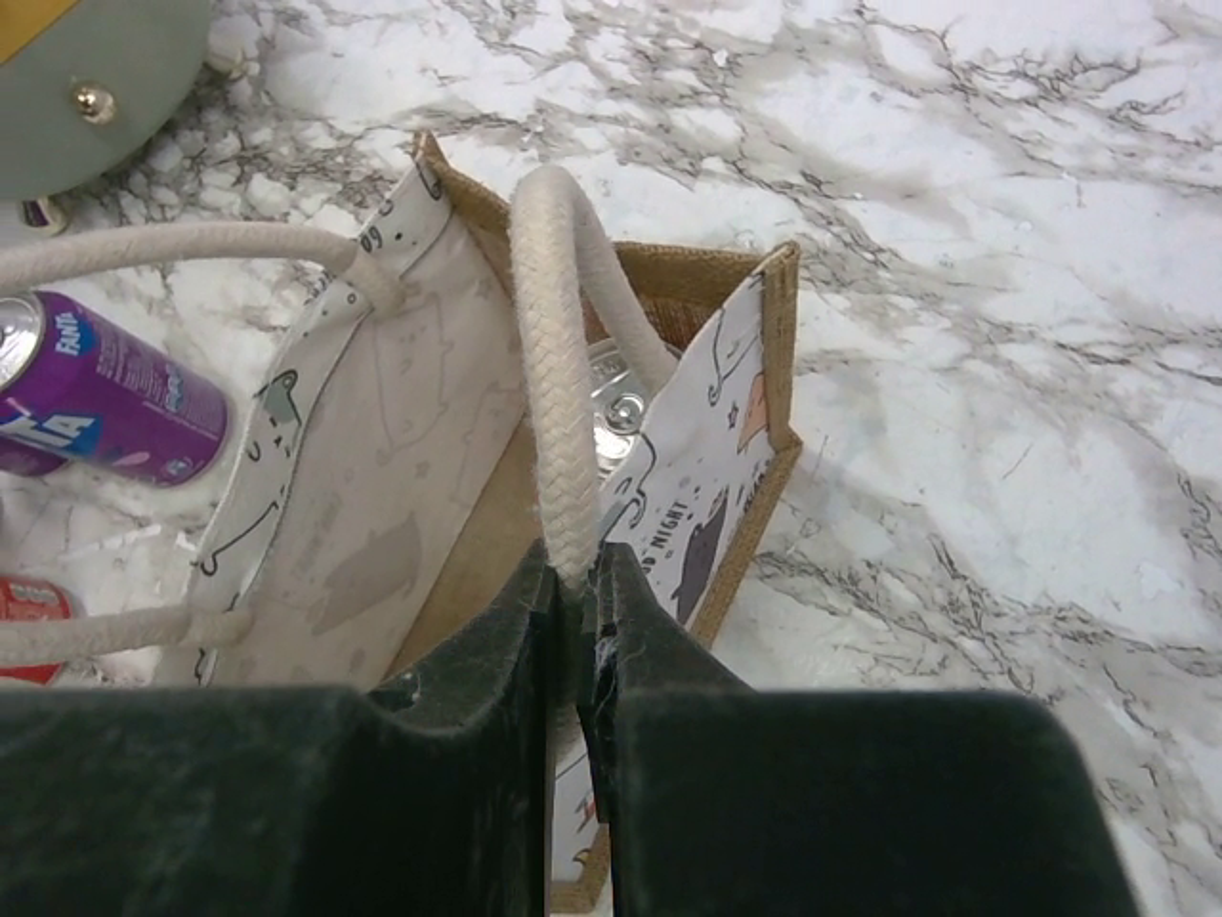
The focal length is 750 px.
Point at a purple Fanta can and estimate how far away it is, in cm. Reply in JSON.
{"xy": [96, 396], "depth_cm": 32.4}
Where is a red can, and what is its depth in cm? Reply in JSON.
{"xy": [27, 600], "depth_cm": 36.2}
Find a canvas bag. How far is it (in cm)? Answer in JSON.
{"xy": [333, 616], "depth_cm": 28.4}
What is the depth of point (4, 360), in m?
0.302
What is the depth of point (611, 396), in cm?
24.4
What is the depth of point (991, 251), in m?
0.358
